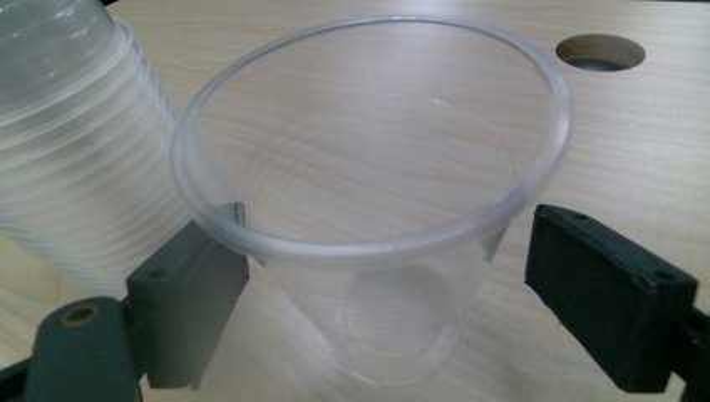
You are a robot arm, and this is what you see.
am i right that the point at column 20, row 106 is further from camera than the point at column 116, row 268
No.
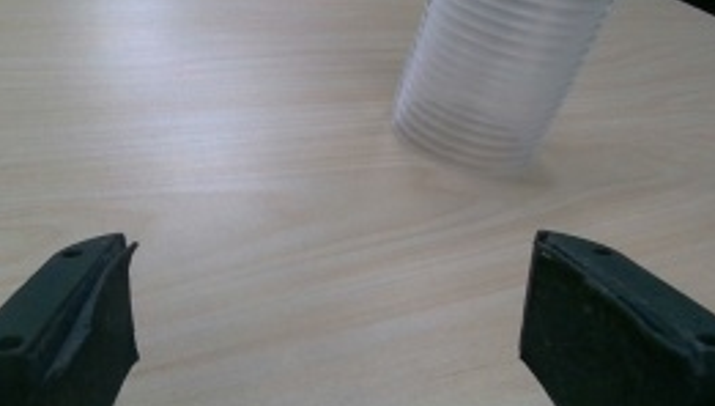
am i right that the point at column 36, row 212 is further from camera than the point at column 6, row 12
No.
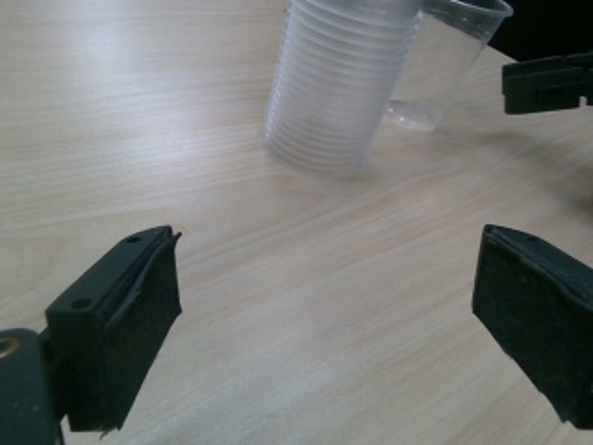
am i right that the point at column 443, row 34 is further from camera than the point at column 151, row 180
Yes.
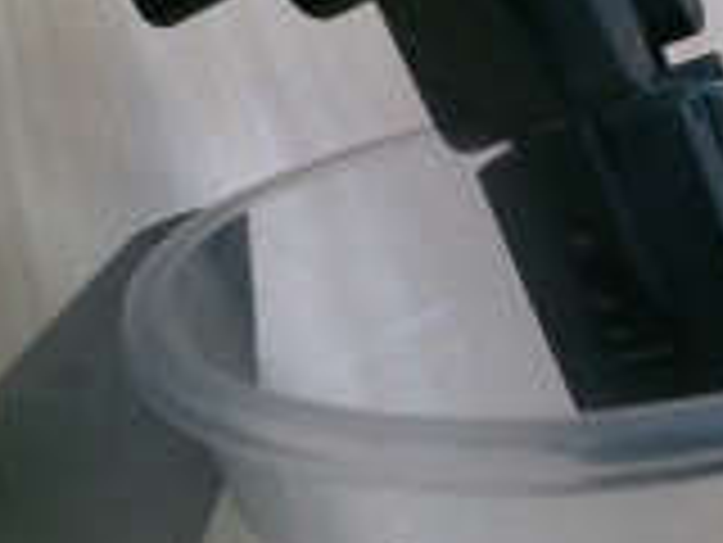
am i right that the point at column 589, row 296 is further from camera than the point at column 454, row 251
No.
